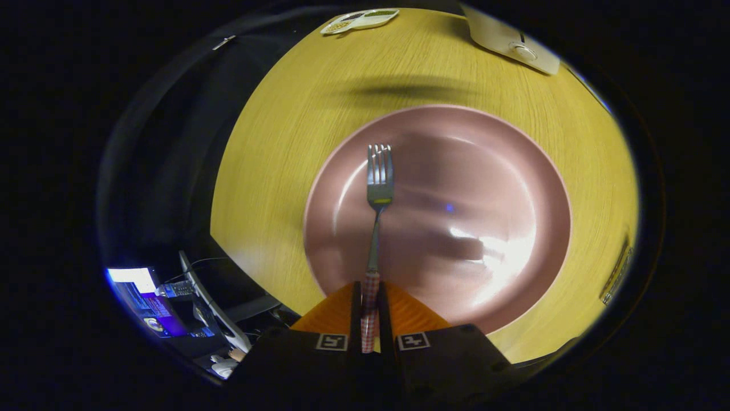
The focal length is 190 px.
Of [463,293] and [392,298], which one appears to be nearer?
[392,298]

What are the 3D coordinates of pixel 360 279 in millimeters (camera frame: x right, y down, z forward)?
(-8, 68, 158)

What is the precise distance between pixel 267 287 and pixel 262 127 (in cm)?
27.7

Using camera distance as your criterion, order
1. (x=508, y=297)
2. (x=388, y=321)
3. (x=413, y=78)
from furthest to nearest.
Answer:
(x=413, y=78) > (x=508, y=297) > (x=388, y=321)

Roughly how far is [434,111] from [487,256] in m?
0.135

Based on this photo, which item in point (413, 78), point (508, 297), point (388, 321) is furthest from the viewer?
point (413, 78)

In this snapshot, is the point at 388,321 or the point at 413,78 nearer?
the point at 388,321

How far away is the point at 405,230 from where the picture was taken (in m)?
0.149

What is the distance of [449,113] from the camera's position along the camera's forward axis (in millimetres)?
114

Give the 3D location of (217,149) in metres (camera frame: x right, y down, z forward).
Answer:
(-0.579, -0.276, 0.494)

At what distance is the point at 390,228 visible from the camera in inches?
5.99

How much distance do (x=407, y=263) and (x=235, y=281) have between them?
0.918 metres

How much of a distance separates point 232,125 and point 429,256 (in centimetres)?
80.0

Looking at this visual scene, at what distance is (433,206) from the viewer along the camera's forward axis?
14.1 cm

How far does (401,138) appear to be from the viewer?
144 millimetres

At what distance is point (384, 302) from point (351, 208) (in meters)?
0.094

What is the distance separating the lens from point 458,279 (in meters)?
0.133

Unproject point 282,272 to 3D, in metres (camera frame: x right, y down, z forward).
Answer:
(-0.110, 0.087, 0.210)

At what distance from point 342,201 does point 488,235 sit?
0.128 m

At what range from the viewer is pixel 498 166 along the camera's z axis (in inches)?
4.67

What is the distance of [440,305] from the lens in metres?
0.136

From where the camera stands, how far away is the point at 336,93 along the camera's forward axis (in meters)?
0.182

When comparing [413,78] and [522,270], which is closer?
[522,270]
